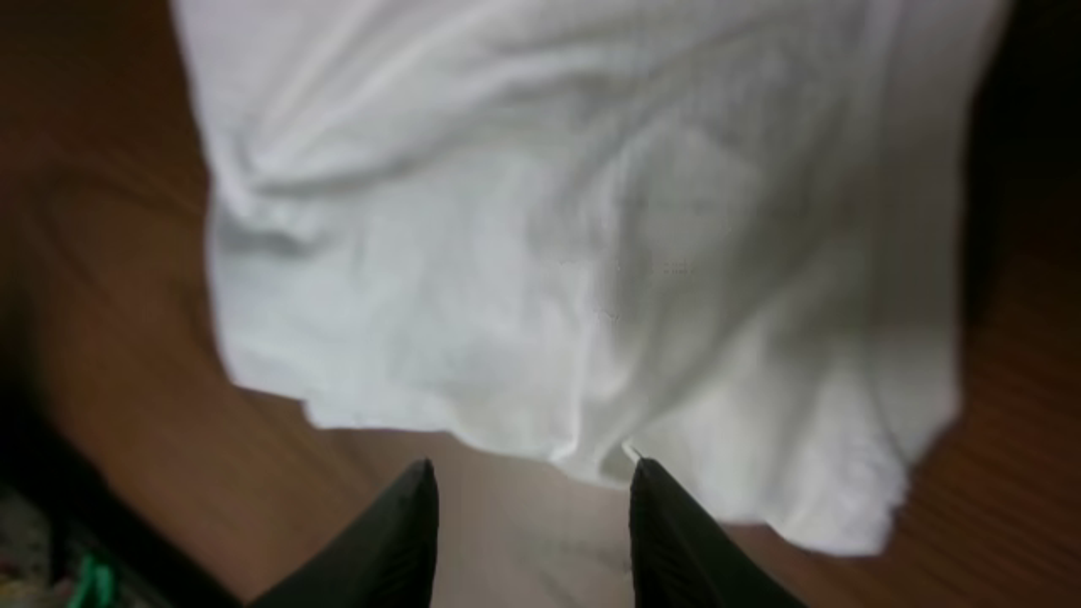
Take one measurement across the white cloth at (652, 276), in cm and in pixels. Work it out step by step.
Actual span ≈ 27.4 cm
Endpoints: (210, 276), (955, 276)
Apparent span = 955 - 210 = 745 px
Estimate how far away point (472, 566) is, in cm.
22.7
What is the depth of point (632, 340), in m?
0.18
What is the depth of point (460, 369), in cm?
20.5
